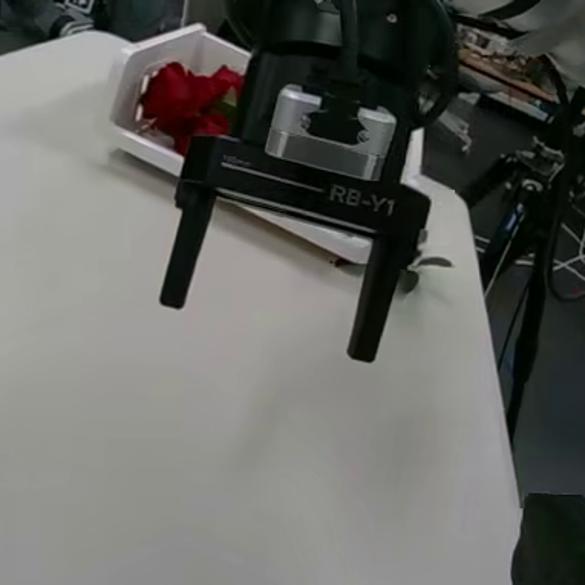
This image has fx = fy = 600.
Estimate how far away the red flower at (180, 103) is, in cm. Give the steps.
True size ≈ 10.2 cm
Opposite edges: (144, 93), (225, 116)
Size in the image = √((225 - 144)² + (116 - 93)²) = 84 px
Distance from the camera = focal length × true size / size in the image = 600 × 10.2 / 84 = 72.9 cm
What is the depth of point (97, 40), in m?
1.028
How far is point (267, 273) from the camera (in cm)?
62.8
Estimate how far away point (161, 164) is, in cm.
68.8
